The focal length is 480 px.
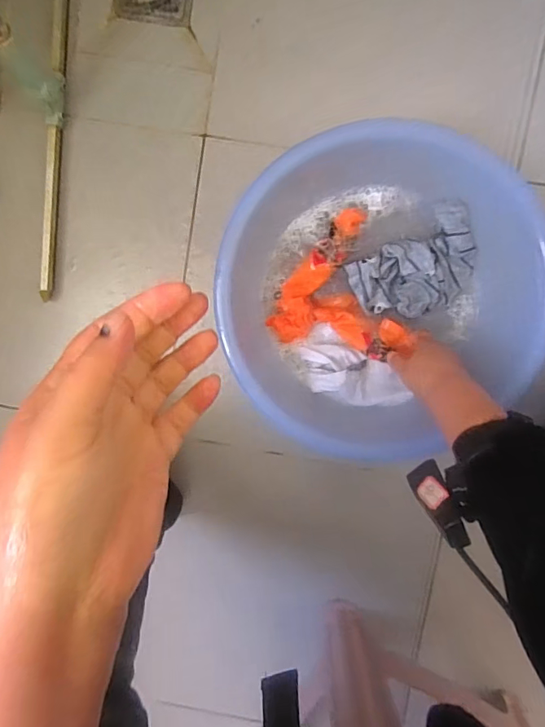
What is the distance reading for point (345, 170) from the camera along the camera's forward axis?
589mm

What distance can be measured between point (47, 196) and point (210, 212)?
21.0 centimetres

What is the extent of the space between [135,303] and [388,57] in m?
0.600

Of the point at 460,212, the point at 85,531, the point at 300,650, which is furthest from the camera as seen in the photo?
the point at 300,650

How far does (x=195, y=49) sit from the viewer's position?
61.0 cm

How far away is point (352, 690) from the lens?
569 mm

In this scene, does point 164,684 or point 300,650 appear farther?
point 300,650

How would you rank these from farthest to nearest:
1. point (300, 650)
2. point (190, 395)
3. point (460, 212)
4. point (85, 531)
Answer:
point (300, 650), point (460, 212), point (190, 395), point (85, 531)

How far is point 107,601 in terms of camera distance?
189 mm

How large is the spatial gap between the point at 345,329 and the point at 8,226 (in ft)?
1.533

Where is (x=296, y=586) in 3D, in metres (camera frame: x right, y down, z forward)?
(0.033, 0.320, 0.701)

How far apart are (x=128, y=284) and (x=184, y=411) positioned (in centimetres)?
44.0

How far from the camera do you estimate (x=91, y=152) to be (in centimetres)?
62.6

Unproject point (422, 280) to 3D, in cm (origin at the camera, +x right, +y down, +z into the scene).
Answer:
(18.4, -10.2, 59.7)

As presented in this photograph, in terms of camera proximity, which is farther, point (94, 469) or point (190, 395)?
point (190, 395)

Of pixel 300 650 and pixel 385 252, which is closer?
pixel 385 252

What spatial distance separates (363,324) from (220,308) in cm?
19.7

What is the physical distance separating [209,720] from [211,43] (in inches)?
33.73

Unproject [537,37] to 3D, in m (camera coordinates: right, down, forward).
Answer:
(0.323, -0.399, 0.592)

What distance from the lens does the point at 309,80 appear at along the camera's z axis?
2.086ft

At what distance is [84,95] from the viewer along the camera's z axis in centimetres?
61.3

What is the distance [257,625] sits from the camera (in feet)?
2.222

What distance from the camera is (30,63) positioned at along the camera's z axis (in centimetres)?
59.3
